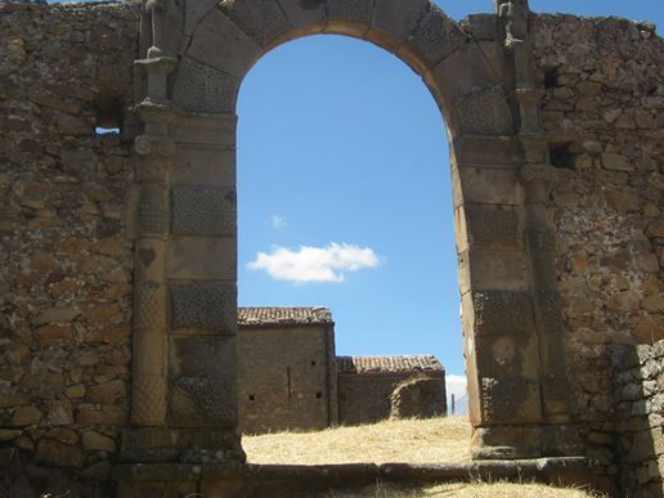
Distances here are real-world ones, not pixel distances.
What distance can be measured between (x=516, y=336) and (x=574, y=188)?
1.46m

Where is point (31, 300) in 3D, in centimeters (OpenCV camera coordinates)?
(-223, 38, 726)

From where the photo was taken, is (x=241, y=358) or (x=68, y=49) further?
(x=241, y=358)

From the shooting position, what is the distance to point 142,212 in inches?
295

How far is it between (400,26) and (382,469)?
380 centimetres

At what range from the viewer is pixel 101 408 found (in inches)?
281

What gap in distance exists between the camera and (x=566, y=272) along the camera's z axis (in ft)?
26.7

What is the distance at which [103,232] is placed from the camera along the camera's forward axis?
295 inches

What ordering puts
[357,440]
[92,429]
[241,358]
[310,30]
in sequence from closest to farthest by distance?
1. [92,429]
2. [310,30]
3. [357,440]
4. [241,358]

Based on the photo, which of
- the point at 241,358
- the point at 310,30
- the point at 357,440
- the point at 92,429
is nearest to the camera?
the point at 92,429

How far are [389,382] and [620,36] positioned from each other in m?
14.3

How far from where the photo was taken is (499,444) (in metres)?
7.60

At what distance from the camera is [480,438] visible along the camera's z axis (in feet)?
25.2

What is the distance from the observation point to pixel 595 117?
8.58 m

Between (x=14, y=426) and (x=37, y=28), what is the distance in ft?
10.4

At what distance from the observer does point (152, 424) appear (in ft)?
23.2

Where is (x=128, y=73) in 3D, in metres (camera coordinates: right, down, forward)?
(-1.67, -1.44, 7.90)

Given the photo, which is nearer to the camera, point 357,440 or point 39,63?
point 39,63

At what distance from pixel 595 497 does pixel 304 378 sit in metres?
14.7

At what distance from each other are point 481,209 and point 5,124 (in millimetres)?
3902

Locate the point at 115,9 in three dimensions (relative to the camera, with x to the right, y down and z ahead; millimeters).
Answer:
(-1806, -1998, 8026)

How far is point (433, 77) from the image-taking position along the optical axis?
27.9 ft

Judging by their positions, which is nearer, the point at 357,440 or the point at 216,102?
the point at 216,102
